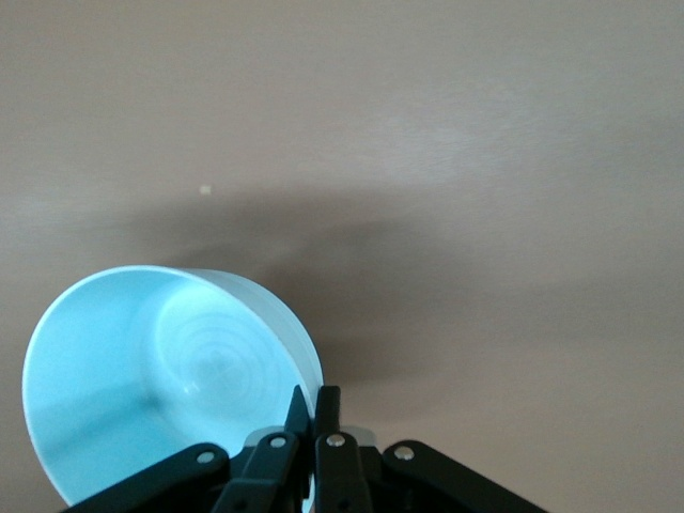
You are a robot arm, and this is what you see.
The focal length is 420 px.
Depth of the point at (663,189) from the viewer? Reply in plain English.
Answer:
Somewhere near 22 cm.
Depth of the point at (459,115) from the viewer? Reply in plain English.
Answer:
Somewhere near 22 cm.
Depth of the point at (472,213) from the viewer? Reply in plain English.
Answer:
Somewhere near 23 cm.
